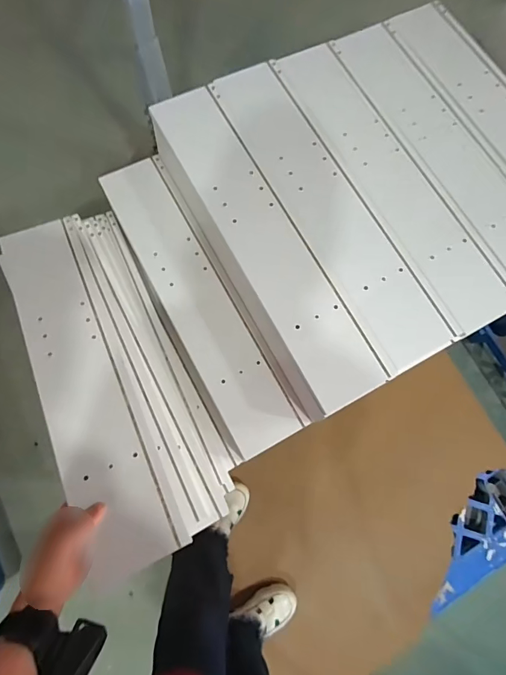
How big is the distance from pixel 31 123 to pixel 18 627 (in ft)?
5.812

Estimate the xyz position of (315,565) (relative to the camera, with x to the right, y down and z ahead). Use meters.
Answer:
(0.164, 0.598, 0.991)

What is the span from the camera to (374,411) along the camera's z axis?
42.09 inches

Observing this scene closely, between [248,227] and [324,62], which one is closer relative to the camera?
[248,227]

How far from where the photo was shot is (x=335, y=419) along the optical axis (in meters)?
1.021

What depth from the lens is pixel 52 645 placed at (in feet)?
1.189

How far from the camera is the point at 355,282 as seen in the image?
55.6cm

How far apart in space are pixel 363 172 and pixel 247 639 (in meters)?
0.981

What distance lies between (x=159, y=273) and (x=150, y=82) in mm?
618

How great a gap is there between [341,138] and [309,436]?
28.12 inches

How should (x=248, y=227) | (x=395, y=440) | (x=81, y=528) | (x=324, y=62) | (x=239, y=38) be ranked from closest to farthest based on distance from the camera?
(x=81, y=528) < (x=248, y=227) < (x=324, y=62) < (x=395, y=440) < (x=239, y=38)

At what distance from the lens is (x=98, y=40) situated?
145.5 cm

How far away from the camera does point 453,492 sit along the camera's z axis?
1.061 m

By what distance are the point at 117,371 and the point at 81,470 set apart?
13.5 centimetres

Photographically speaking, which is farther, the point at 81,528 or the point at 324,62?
the point at 324,62

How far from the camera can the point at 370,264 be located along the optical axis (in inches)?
22.15

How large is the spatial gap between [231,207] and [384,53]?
1.363ft

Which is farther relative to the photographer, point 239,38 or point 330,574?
point 239,38

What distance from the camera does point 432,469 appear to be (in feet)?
3.535

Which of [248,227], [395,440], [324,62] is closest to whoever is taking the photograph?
[248,227]

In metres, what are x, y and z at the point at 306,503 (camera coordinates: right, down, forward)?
(0.145, 0.446, 1.013)

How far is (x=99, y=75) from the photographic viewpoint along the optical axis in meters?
1.500

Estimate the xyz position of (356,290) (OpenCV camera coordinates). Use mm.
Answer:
(152, -69, 554)
